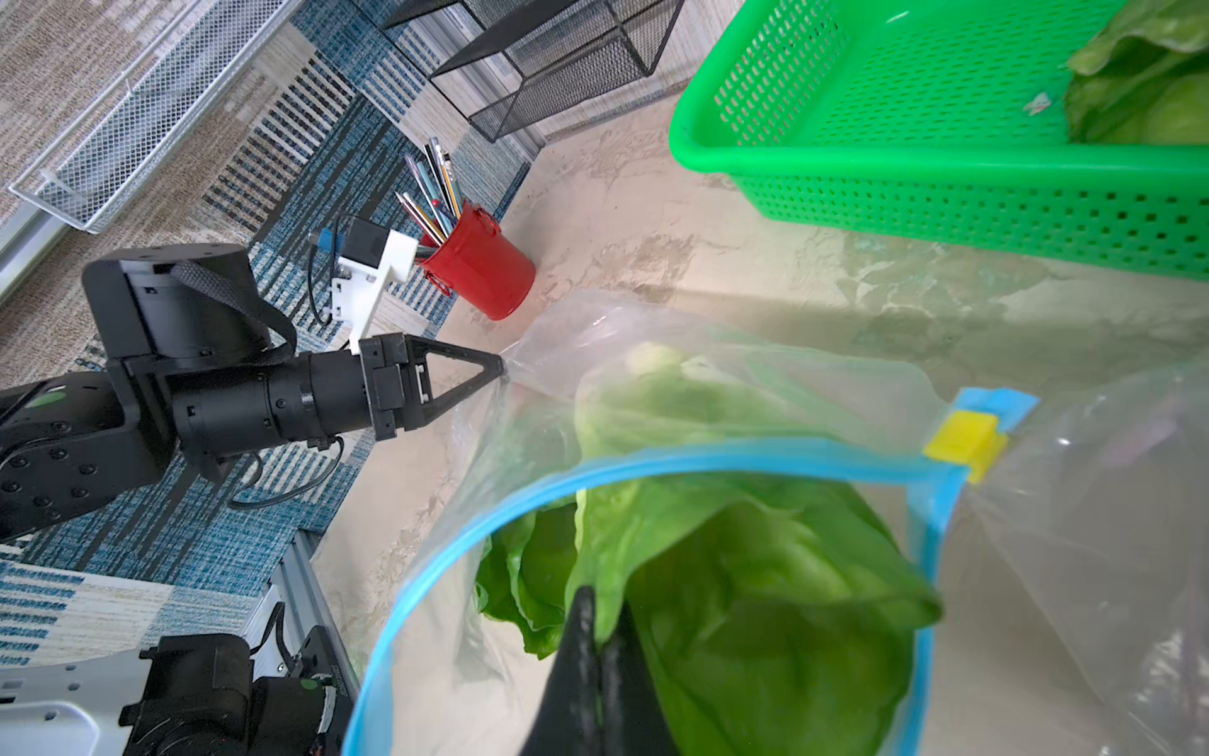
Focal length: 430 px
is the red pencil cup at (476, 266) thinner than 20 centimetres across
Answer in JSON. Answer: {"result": true}
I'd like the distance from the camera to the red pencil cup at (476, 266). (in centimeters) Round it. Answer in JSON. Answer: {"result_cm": 50}
